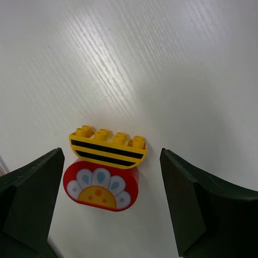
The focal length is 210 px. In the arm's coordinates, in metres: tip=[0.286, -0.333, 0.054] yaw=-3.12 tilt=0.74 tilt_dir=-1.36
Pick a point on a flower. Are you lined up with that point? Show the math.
Flower: at (101, 187)
Going straight down, the gripper lands at: (116, 149)
Offset right in the picture ≈ -0.013 m
Offset up in the picture ≈ -0.033 m
Picture right, in the arm's axes = (cos(yaw), sin(yaw)) = (cos(-3.12), sin(-3.12)) = (-1.000, -0.022)
Picture up, in the arm's axes = (-sin(yaw), cos(yaw)) = (0.022, -1.000)
Move = offset right × picture right + offset up × picture up = -0.013 × (-1.000, -0.022) + (-0.033) × (0.022, -1.000) = (0.012, 0.033) m
Target = tip + move = (0.286, -0.333) + (0.012, 0.033) = (0.298, -0.300) m
Distance to move = √(0.012² + 0.033²) = 0.035 m
Lined up (within 0.02 m)? 0.035 ≥ 0.02, so no
